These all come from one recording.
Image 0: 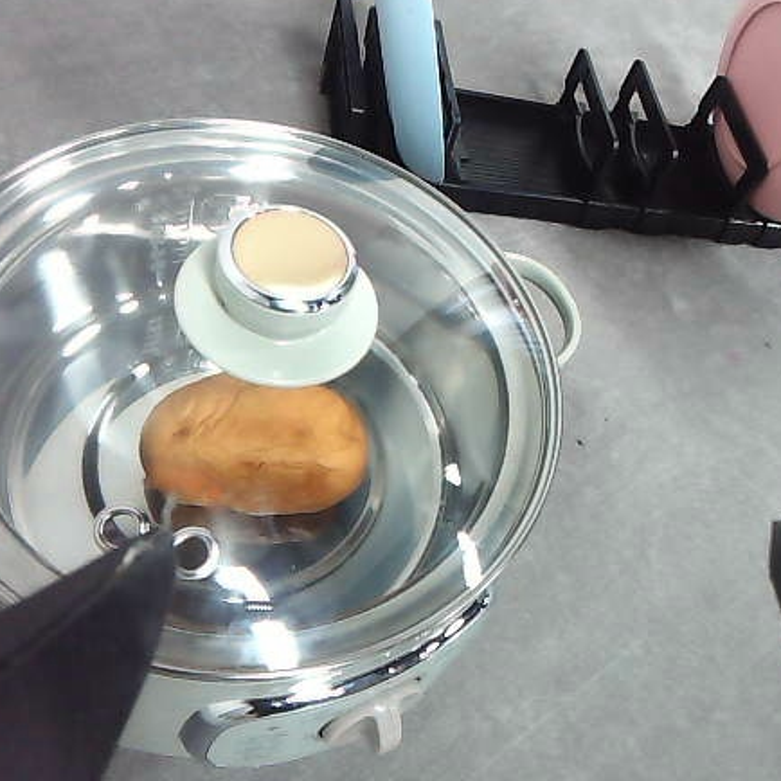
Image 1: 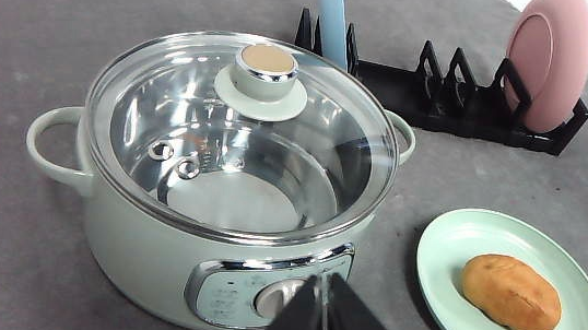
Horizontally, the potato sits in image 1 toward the right.
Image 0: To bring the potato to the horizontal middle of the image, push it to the right.
